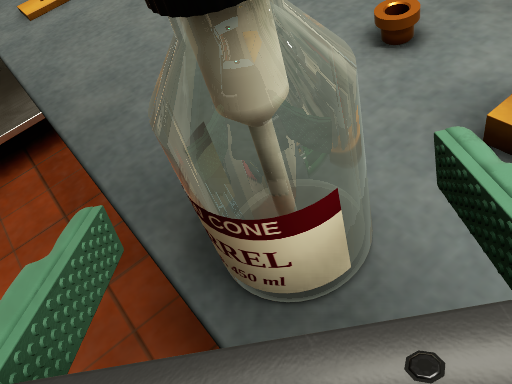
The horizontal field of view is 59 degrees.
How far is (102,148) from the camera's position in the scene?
1.116 ft

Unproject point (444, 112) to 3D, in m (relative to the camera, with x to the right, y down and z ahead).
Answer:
(0.115, -0.049, 0.277)

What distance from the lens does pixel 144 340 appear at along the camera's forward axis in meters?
1.211

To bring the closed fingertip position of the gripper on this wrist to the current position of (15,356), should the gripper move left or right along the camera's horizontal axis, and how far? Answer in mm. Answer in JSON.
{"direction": "left", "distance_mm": 57}

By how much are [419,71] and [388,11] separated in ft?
0.194

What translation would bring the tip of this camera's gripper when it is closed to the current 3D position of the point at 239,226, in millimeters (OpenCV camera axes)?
(-10, 12, 21)

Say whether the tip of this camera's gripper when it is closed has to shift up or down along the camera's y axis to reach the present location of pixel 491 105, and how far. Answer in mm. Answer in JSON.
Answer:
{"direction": "up", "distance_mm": 53}

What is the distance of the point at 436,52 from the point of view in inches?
12.52

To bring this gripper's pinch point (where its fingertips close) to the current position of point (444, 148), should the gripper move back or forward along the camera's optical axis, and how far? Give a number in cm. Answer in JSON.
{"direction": "back", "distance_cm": 2.0}

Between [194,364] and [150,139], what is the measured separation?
283 mm

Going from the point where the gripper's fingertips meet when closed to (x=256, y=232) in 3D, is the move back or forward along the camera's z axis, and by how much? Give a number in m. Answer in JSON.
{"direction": "forward", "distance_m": 0.021}

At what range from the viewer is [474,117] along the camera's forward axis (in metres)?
0.268

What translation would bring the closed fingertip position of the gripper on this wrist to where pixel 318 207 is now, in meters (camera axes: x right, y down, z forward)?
(0.020, 0.005, 0.016)

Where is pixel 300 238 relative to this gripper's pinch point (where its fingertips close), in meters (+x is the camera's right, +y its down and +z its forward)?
(0.014, 0.017, 0.025)

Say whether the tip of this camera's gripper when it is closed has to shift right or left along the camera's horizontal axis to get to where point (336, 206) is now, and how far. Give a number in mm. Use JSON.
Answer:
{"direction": "right", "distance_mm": 27}

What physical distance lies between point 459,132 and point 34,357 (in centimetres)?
12.8

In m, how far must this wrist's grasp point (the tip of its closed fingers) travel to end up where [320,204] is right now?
0.026

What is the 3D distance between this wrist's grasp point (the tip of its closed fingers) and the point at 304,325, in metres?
0.083

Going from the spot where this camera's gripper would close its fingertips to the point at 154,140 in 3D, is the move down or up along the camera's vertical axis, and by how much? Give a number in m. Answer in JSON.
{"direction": "up", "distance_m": 0.039}

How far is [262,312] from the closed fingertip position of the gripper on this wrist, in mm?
86
